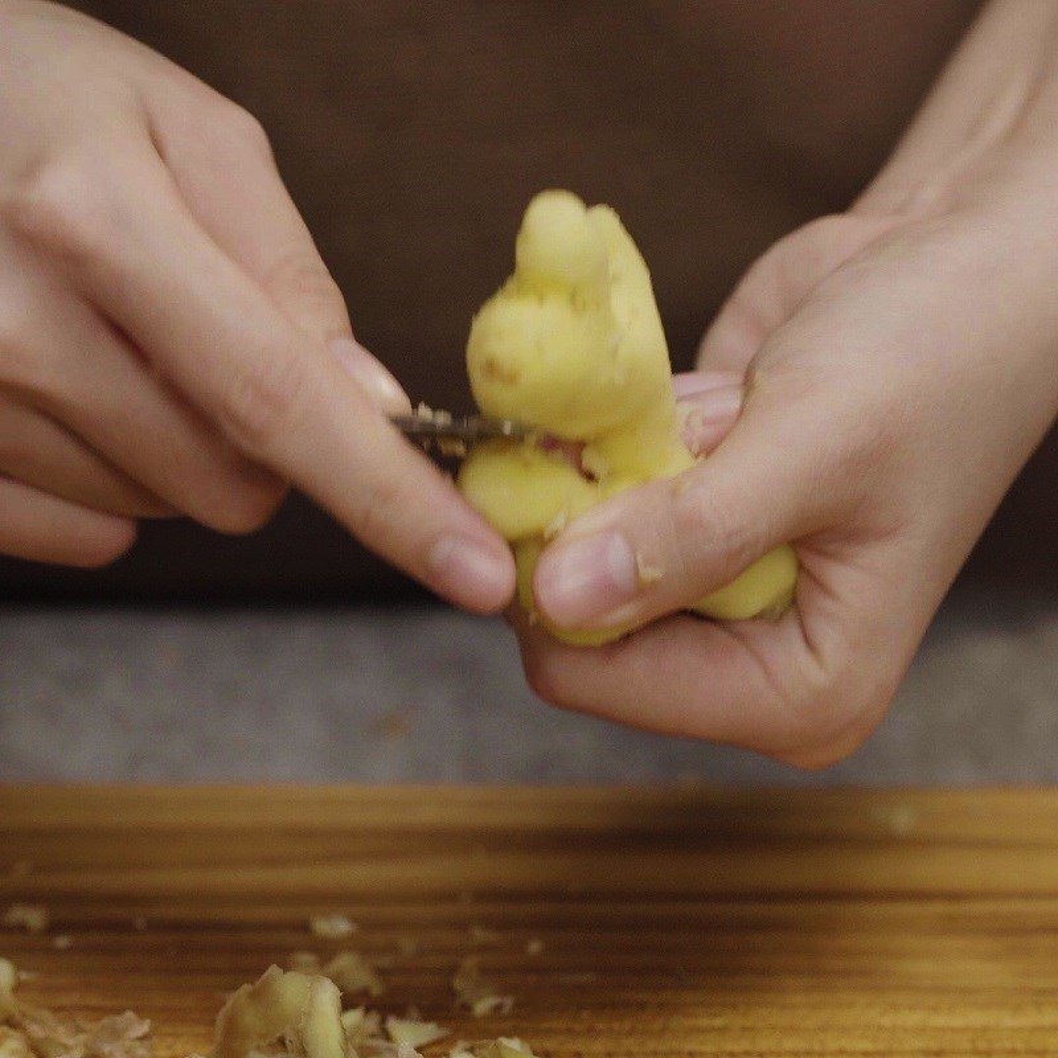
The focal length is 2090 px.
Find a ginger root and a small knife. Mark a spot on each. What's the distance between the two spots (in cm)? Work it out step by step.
Ginger root: pixel (582, 397), depth: about 36.5 cm
Small knife: pixel (455, 429), depth: about 36.7 cm
Gap in the image plane: about 2.3 cm
Depth gap = 36.7 - 36.5 = 0.2 cm
Total distance = sqrt(gap in the image plane^2 + depth gap^2) = sqrt(2.3^2 + 0.2^2) = 2.3 cm
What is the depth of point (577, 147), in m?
0.55
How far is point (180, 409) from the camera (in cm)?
40.6
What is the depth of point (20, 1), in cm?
42.9
